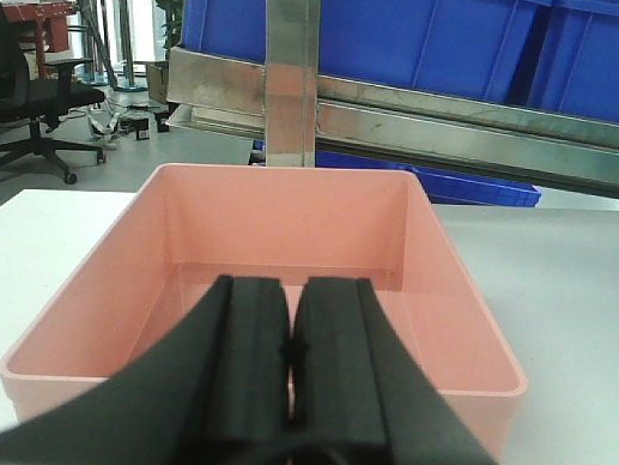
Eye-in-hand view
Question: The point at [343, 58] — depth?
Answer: Around 0.746 m.

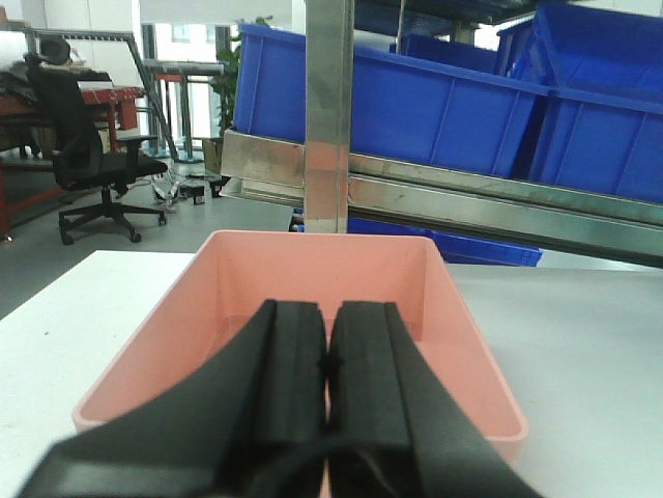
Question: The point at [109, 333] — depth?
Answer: Around 0.553 m.

